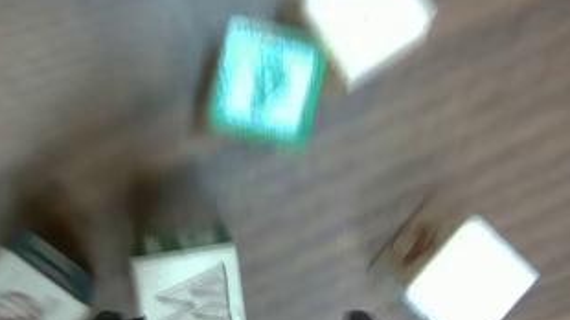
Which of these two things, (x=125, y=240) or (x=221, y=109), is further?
(x=125, y=240)

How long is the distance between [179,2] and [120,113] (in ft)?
0.133

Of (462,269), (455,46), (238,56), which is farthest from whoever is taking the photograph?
(455,46)

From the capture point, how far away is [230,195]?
0.200m

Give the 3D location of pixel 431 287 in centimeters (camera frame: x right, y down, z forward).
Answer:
(4.3, 3.8, 18.5)

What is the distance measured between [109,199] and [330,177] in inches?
2.92

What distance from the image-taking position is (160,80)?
0.191 m

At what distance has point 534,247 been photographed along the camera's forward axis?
226mm

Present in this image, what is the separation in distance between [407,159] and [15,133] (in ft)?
0.430

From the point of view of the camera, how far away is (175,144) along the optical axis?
0.194 m

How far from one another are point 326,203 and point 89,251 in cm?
8.1

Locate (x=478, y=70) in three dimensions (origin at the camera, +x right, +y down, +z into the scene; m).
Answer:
(0.067, -0.031, 0.215)

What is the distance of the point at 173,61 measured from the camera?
0.627ft

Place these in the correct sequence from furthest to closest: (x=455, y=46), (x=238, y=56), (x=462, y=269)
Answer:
1. (x=455, y=46)
2. (x=462, y=269)
3. (x=238, y=56)

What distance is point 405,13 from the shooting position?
17.6 cm

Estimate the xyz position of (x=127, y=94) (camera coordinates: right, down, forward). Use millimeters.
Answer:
(-51, -21, 189)

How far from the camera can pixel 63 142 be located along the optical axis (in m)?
0.186

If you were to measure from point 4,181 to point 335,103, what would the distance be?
0.365ft

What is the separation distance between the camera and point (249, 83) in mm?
167

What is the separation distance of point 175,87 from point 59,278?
0.069 m

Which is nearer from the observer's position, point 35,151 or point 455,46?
point 35,151

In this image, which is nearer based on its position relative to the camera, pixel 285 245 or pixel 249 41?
pixel 249 41

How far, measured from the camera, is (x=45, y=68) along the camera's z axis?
0.182m
